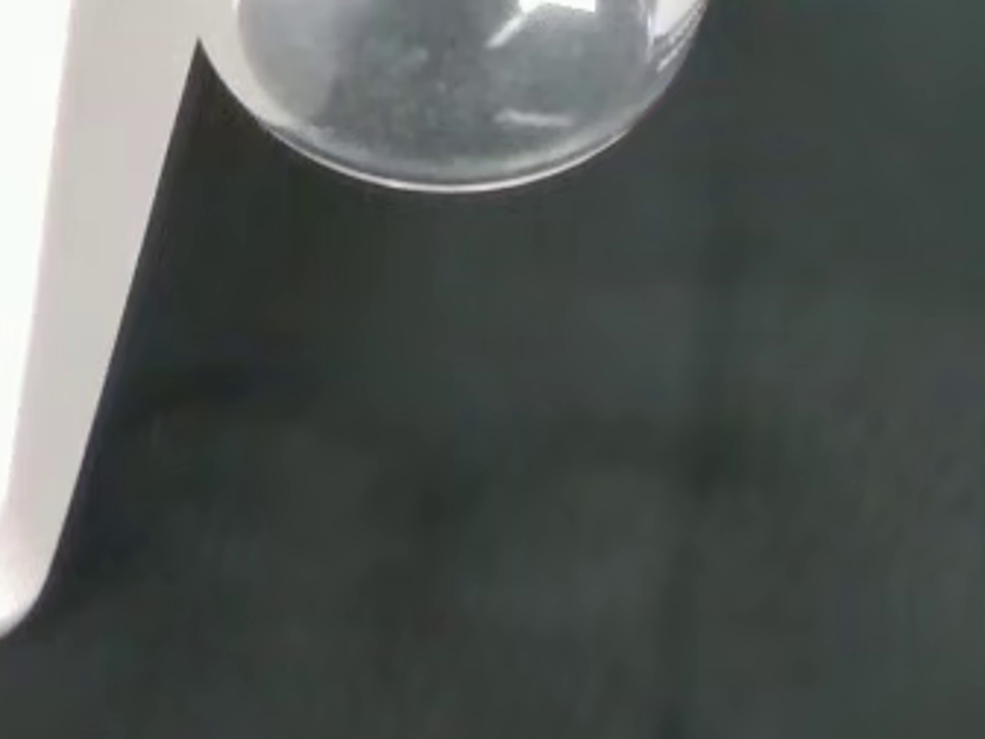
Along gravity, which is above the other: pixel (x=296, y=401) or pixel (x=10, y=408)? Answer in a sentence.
Of pixel (x=296, y=401) and pixel (x=10, y=408), pixel (x=10, y=408) is higher.
